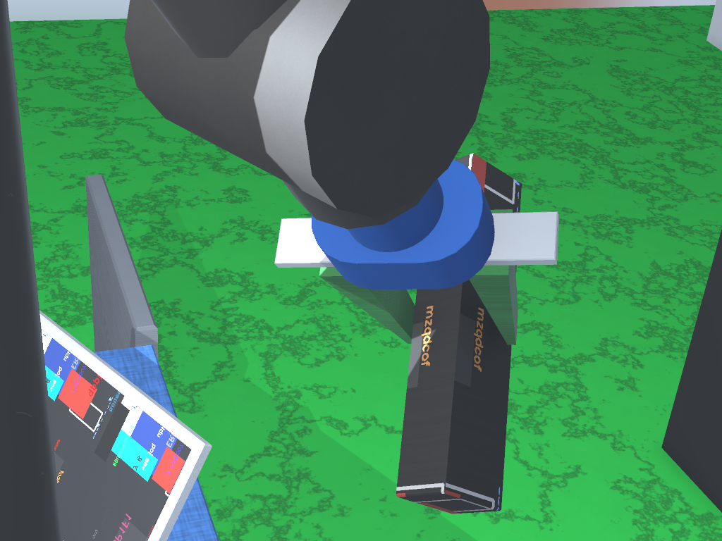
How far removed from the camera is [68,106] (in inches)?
140.83

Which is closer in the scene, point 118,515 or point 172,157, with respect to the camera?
point 118,515

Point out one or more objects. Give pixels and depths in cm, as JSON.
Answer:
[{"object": "box", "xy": [457, 387], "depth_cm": 54.5}]

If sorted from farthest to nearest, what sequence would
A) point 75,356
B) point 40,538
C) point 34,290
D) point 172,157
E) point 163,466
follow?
point 172,157 → point 75,356 → point 163,466 → point 40,538 → point 34,290

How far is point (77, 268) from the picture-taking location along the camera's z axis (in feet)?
8.667

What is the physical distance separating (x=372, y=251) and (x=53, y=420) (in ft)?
1.514

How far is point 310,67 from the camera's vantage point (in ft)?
0.973

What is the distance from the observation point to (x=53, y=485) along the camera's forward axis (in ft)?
1.254

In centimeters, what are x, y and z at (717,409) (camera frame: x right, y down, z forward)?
(67.5, 26.4, 200.0)

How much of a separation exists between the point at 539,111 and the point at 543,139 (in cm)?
27.3

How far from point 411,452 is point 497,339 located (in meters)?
0.080

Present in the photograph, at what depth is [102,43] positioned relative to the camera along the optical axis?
165.04 inches

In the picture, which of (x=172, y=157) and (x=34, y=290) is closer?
(x=34, y=290)

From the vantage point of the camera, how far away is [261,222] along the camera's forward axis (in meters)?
2.940

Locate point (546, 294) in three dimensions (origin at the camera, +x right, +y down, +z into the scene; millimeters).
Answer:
(477, 62, 2710)

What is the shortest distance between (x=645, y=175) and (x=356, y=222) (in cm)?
320.1

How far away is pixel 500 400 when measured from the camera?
0.567 metres

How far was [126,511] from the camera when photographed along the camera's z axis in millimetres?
758
